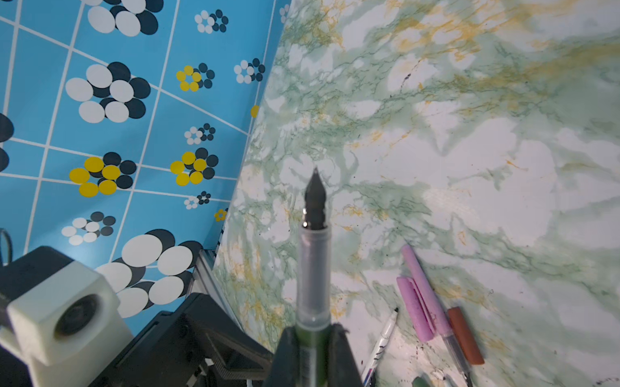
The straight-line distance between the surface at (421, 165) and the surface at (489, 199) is 7 cm.
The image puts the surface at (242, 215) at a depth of 56 cm.
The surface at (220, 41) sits 54 cm from the camera.
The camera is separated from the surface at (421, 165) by 29 cm.
